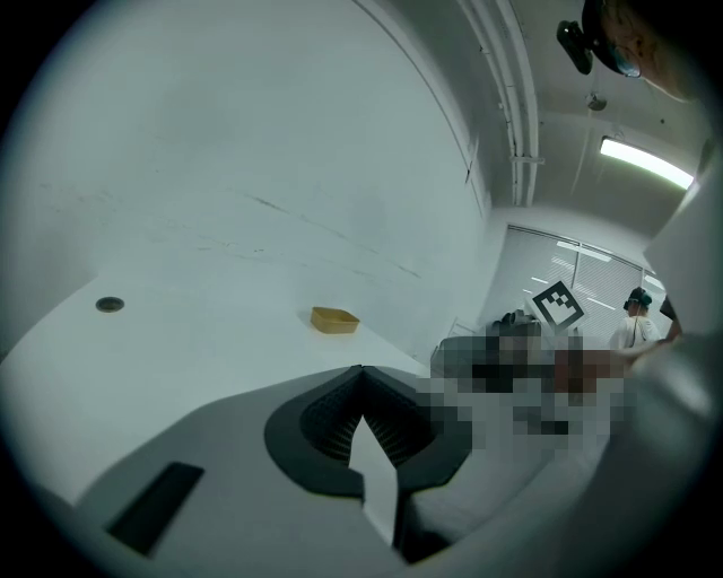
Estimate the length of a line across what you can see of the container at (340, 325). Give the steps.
Physical size ≈ 15.9 cm
Edges: (310, 319), (357, 324)
Apparent size = √((357 - 310)² + (324 - 319)²) = 47 px
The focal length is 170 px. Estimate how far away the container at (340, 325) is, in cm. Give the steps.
Distance = focal length × physical size / apparent size = 170 × 15.9 / 47 = 57.5 cm
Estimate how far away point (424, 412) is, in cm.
6.1
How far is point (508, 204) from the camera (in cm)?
214.2
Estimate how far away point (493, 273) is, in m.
2.269
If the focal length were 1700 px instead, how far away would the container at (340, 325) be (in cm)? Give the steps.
Distance = focal length × physical size / apparent size = 1700 × 15.9 / 47 = 575.1 cm
